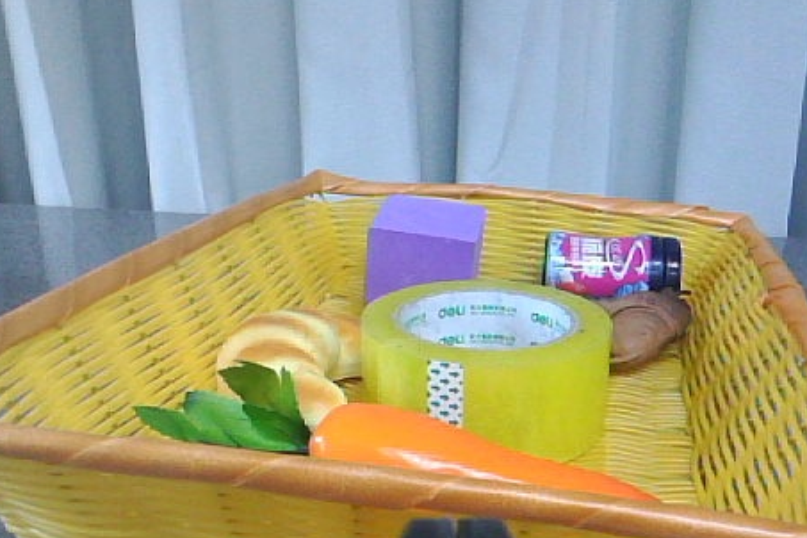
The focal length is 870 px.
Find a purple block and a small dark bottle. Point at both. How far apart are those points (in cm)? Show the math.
Purple block: pixel (426, 246), depth ≈ 47.2 cm
Small dark bottle: pixel (611, 262), depth ≈ 50.7 cm
Gap across the image ≈ 10.6 cm
Depth gap = 50.7 - 47.2 = 3.5 cm
Distance = √(gap across the image² + depth gap²) = √(10.6² + 3.5²) = 11.2 cm
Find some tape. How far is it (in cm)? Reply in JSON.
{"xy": [490, 366], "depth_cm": 33.3}
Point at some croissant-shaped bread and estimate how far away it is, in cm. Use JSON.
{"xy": [291, 348], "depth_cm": 37.4}
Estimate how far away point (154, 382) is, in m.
0.37
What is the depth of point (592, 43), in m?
0.69
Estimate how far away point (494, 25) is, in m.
0.68
